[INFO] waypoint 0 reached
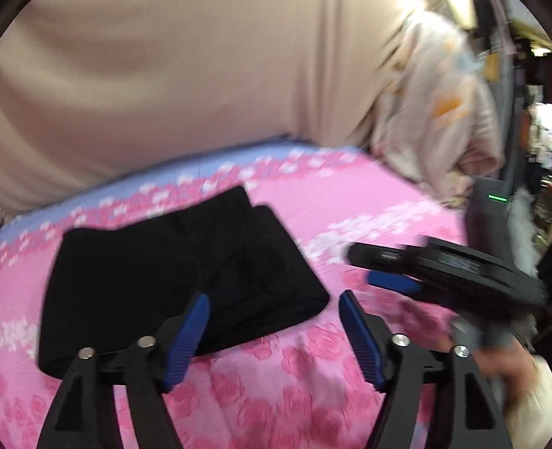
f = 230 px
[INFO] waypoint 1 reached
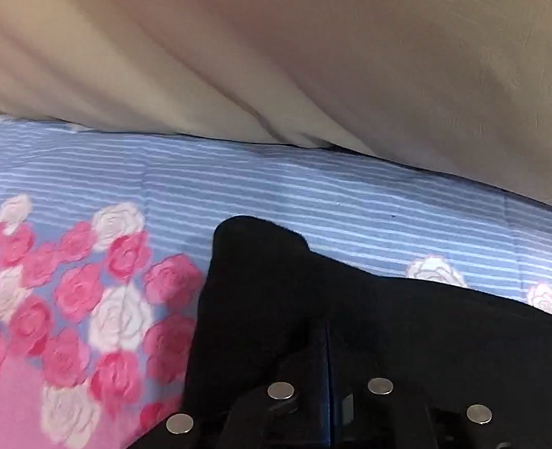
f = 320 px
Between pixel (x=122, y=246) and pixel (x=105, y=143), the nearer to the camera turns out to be pixel (x=122, y=246).
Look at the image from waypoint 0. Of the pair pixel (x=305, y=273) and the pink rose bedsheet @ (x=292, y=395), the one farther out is pixel (x=305, y=273).
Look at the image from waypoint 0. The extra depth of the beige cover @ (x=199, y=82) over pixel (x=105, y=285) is 6.5 inches.
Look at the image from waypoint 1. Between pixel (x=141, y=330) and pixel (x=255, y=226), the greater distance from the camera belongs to pixel (x=255, y=226).
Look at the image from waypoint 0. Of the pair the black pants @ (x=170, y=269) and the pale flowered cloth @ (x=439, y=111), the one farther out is the pale flowered cloth.
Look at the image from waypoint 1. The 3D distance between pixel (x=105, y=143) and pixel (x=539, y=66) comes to 11.5 inches.
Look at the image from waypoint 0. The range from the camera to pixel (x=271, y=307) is 7.9 inches.
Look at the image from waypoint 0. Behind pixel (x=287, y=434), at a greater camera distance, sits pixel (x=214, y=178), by 14.5 inches.
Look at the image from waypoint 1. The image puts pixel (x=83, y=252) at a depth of 6.7 inches.
